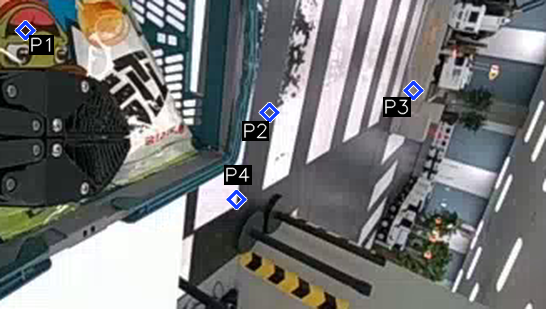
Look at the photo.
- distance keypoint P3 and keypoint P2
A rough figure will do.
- It comes to 4.9 metres.
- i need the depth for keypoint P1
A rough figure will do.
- The depth is 0.2 metres.
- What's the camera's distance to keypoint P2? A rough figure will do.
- 2.3 metres or so.
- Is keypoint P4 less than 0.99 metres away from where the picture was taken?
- no
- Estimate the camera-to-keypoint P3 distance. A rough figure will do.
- It's 6.4 metres away.
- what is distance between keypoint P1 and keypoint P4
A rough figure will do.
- Around 2.2 metres.
